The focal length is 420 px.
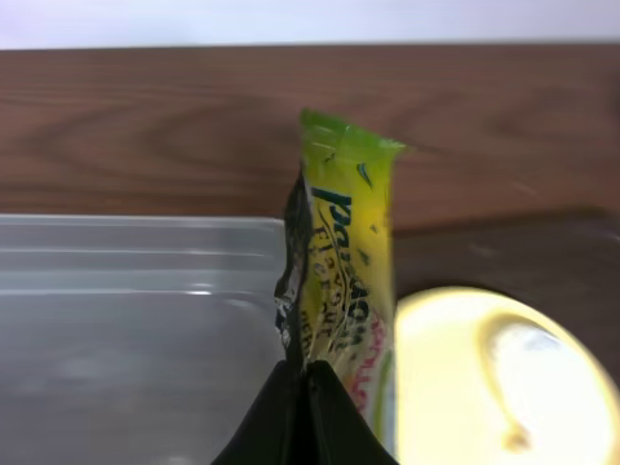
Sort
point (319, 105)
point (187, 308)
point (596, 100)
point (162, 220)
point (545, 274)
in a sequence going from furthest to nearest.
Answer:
point (596, 100), point (319, 105), point (545, 274), point (162, 220), point (187, 308)

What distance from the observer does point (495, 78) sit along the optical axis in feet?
1.339

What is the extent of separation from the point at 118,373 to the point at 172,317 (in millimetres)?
46

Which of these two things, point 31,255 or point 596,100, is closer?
point 31,255

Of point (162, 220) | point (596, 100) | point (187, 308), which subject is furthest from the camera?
point (596, 100)

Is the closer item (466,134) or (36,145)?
(36,145)

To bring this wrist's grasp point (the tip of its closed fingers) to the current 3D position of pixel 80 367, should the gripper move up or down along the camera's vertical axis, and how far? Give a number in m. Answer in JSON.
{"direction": "down", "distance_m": 0.049}

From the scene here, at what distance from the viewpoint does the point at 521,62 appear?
423 mm

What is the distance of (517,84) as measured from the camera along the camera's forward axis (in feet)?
1.341

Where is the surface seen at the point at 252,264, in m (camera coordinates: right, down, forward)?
(-0.040, 0.022, 0.292)

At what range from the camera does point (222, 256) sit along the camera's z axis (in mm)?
293

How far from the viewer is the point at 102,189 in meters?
0.305

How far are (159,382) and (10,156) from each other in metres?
0.206

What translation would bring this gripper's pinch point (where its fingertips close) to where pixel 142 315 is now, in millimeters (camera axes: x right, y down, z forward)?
(-105, 20, 173)

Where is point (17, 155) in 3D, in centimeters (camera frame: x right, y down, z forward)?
(-22.1, -5.8, 30.7)

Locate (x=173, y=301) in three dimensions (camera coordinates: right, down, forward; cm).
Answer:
(-9.0, 4.6, 27.4)

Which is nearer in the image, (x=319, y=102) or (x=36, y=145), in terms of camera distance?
(x=36, y=145)

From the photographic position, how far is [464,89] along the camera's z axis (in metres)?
0.396

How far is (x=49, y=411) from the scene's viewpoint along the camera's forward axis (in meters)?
0.239

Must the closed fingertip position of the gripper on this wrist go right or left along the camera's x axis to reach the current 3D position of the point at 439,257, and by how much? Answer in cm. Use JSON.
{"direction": "right", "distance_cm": 10.1}

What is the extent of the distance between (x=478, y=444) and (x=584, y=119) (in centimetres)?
31.7

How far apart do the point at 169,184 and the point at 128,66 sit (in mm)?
124

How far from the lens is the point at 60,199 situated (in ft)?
0.973

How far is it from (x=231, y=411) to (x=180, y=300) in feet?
0.256

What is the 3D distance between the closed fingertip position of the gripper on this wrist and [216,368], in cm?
18.2

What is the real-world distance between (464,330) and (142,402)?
0.217 metres

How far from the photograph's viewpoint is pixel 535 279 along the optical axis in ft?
1.063
